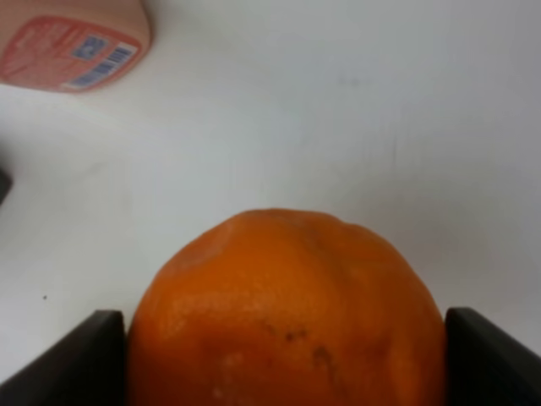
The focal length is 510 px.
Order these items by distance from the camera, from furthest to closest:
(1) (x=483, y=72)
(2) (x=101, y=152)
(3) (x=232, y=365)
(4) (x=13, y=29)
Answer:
(2) (x=101, y=152) → (1) (x=483, y=72) → (4) (x=13, y=29) → (3) (x=232, y=365)

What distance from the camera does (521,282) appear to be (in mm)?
168

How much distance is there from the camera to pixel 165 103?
19.2 centimetres

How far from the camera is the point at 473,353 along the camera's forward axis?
4.15 inches

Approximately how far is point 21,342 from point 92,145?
95 mm

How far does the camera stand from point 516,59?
16.0 cm

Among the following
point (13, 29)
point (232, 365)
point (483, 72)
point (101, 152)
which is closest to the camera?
point (232, 365)

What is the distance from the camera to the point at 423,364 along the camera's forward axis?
0.09 m

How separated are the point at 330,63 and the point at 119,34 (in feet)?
0.23

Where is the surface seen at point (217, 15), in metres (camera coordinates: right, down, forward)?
(-0.019, -0.068, 0.182)

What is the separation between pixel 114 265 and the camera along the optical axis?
0.21 m

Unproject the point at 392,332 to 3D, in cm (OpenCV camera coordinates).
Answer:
(2.2, 2.2, 9.0)

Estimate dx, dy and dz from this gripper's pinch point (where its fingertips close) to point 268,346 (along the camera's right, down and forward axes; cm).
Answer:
(-0.5, -0.7, -3.3)

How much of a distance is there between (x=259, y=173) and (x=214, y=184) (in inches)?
0.72

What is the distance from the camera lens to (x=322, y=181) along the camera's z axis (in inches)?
7.12

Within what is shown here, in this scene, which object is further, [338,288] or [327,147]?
[327,147]

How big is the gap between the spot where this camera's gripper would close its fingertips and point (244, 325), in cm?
3.5

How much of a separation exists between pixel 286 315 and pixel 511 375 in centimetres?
4.3

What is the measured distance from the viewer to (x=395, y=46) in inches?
6.63

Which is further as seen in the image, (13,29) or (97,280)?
(97,280)

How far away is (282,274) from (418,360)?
29 mm

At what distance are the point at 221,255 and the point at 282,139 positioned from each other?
94mm

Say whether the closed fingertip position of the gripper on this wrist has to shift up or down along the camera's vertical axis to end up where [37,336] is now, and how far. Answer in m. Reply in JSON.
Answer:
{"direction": "down", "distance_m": 0.026}

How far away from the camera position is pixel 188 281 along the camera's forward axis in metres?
0.09

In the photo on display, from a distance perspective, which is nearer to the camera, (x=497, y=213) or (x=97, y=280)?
(x=497, y=213)

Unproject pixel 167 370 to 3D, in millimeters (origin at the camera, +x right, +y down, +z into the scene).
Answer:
(-18, 29, 91)

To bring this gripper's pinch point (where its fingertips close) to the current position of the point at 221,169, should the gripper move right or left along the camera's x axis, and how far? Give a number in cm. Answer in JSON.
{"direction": "left", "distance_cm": 2.3}
